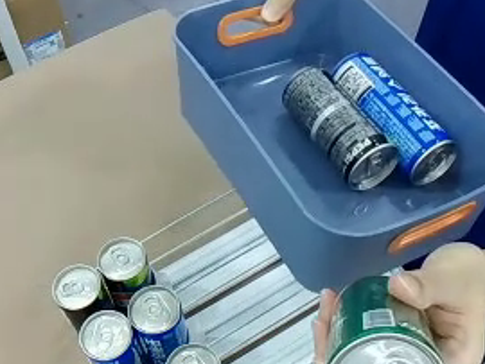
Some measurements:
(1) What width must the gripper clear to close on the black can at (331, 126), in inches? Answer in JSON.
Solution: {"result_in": 1.8}
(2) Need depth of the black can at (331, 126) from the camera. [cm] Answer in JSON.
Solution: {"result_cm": 52.8}
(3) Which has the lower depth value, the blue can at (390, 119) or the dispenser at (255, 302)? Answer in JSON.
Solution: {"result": "blue can"}
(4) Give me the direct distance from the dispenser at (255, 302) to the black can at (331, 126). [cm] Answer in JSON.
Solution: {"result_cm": 29.2}
